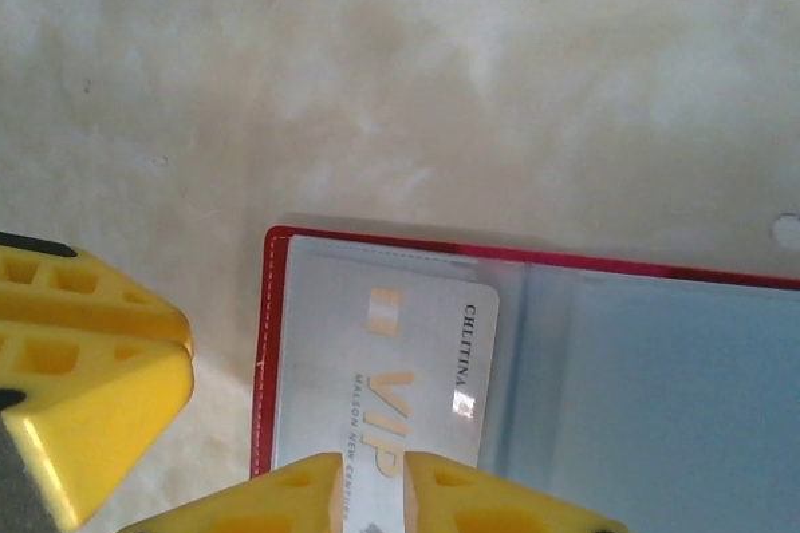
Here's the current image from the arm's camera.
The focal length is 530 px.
(1) Give the lateral move that would center the gripper on the pale VIP credit card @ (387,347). Answer in a sentence.
Solution: It comes to 0.4 centimeters to the right.
(2) Let me know the depth of the pale VIP credit card. Tell me briefly.
Solution: About 13.0 centimeters.
